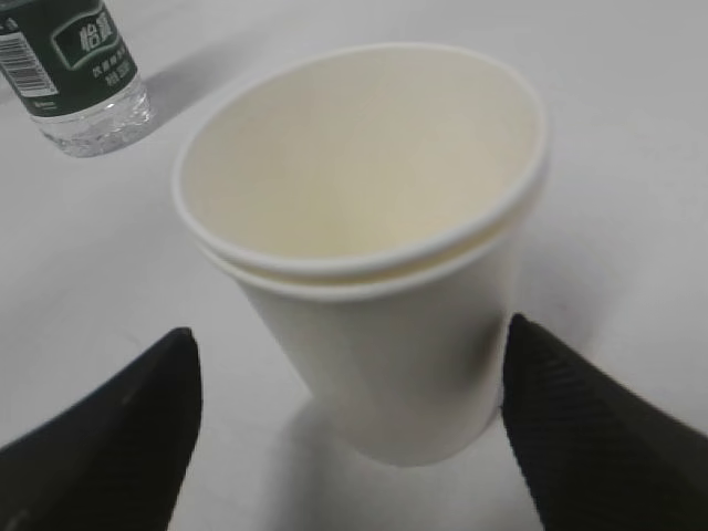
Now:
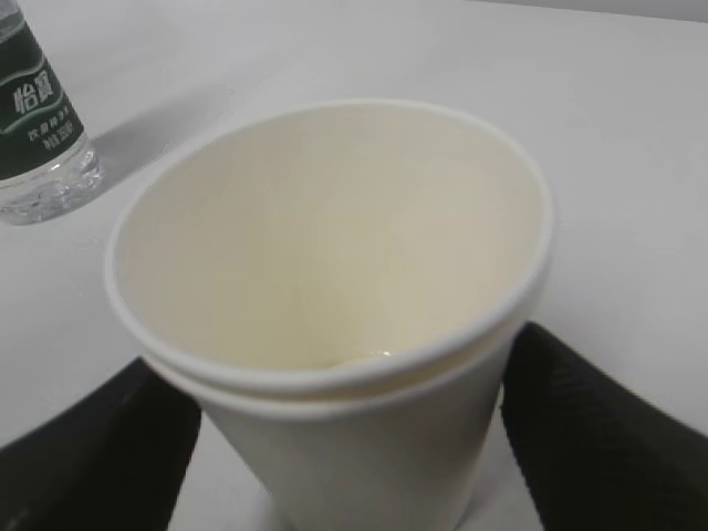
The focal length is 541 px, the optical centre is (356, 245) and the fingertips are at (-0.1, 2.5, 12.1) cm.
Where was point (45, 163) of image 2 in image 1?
[105, 99]
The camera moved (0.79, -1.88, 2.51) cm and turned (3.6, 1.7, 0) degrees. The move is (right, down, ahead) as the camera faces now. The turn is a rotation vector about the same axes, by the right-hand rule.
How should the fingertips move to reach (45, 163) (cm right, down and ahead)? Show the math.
Same point in image 1: (105, 99)
Lens distortion: small
Without the rotation = (105, 99) rotated by (-3.6, -1.7, 0) degrees = (89, 133)
Parallax in x = 89 - 45 = 44 px
Pixels from centre = 89 - 356 = -267 px
Depth = (focal length * move right - pixels from centre * move ahead) / parallax = (541 * 0.79 - (-267) * 2.51) / 44 = (427.39 - (-670.17)) / 44 = 1097.56 / 44 = 24.9 cm
Right of the camera ~ -14.1 cm
Down from the camera ~ -3.8 cm
Offset = (right, down, depth) - fingertips = (-14.1, -3.8, 24.9) - (-0.1, 2.5, 12.1) = (-14.0, -6.3, 12.8) cm
Between the fingers? no
